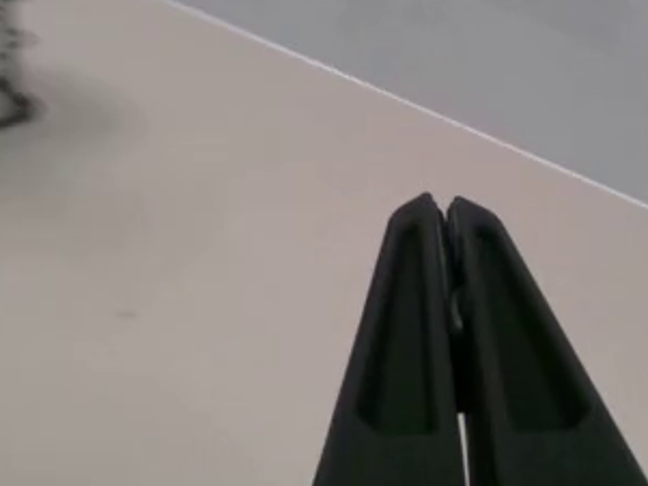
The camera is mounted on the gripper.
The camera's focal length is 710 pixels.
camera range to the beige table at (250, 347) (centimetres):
44.5
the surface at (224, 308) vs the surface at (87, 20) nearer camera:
surface at (224, 308)
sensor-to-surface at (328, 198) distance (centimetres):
57.4
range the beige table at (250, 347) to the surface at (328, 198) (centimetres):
17.1
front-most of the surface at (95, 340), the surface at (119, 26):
surface at (95, 340)
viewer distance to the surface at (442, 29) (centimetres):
77.4
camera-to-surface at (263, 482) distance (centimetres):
38.0
